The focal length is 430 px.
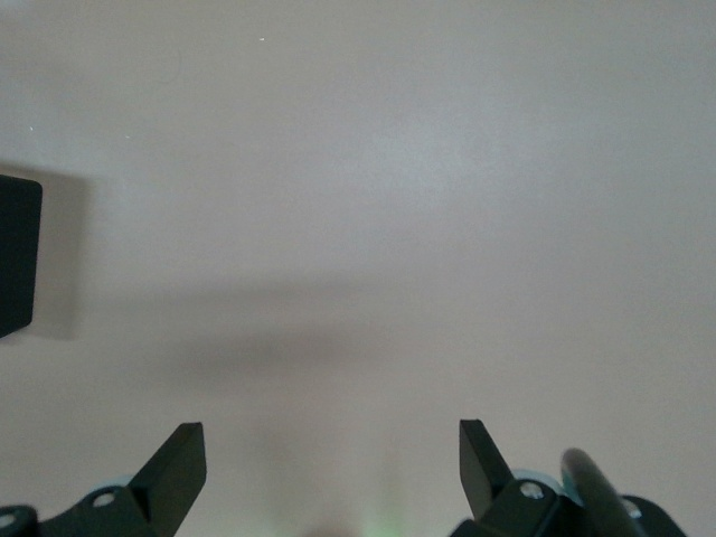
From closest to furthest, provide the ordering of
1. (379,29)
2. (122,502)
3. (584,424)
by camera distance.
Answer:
1. (122,502)
2. (379,29)
3. (584,424)

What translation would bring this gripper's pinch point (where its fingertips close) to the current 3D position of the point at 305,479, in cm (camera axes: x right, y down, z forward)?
(-7.9, 28.2, 54.0)

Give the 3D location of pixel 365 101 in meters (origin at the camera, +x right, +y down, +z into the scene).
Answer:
(0.006, -0.243, 0.621)

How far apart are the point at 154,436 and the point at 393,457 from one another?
38.8cm

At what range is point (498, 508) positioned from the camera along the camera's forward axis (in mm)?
98

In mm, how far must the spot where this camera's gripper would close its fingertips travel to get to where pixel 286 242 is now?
508

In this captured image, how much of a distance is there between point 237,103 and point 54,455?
0.642 metres

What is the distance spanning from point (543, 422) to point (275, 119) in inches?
24.44

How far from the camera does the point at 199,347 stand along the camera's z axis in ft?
2.220

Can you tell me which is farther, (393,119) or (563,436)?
(563,436)

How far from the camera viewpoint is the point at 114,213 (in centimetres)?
65.0

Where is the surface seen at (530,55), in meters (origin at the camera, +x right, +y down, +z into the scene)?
(0.241, -0.304, 0.608)

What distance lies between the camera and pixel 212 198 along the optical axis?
644 millimetres

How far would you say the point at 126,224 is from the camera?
652 mm

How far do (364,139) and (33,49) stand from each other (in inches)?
19.44

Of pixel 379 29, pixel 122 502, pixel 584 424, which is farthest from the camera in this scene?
pixel 584 424

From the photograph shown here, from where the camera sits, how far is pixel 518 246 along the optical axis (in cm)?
64.5

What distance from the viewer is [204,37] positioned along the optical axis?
0.613m

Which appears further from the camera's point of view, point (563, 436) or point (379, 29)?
point (563, 436)

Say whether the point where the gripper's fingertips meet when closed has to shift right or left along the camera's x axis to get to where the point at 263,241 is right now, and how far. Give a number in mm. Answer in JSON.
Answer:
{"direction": "left", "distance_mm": 136}

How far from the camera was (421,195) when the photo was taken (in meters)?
0.638

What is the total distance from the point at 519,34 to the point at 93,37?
0.608 meters

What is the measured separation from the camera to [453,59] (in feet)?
2.004

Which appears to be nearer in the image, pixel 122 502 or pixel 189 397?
pixel 122 502

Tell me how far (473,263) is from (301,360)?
0.997ft

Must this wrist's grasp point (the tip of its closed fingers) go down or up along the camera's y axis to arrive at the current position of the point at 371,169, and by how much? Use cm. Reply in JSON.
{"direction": "up", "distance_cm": 20.7}

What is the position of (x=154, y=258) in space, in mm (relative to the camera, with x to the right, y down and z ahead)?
(-315, -17, 659)
